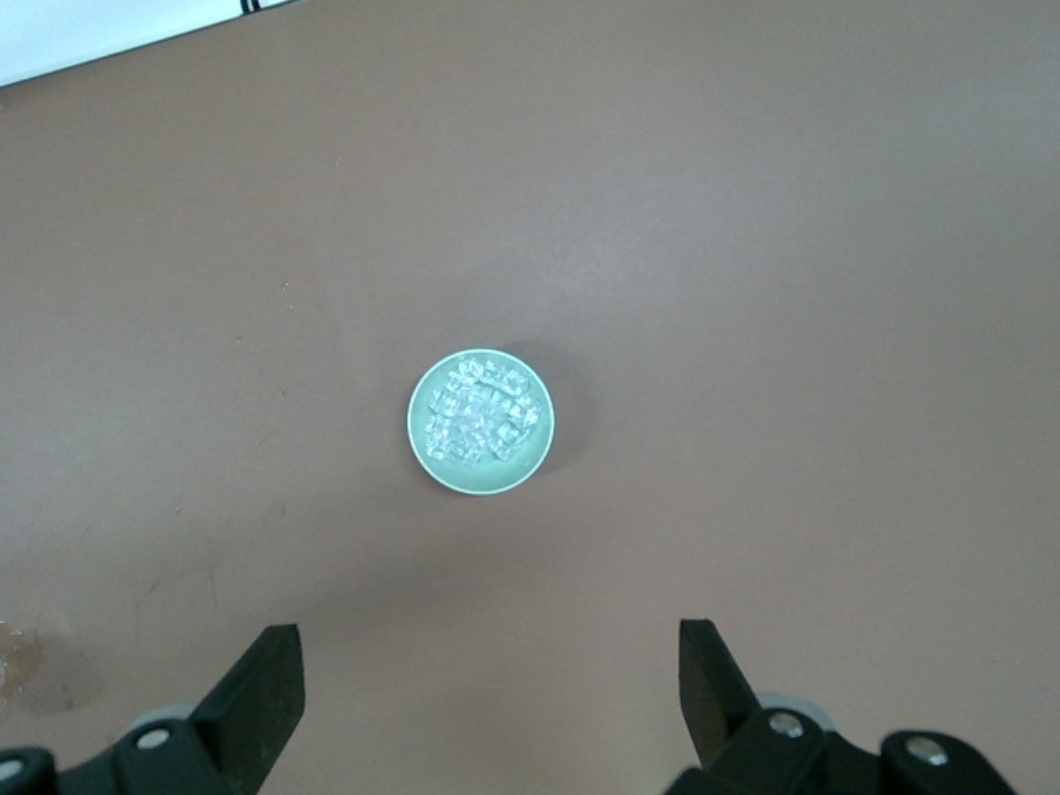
<question>Does the pale green bowl fit in 2in of space side to side?</question>
<answer>no</answer>
<question>What depth would a depth sensor at the camera report for the pale green bowl (inches)?</question>
<answer>24.0in</answer>
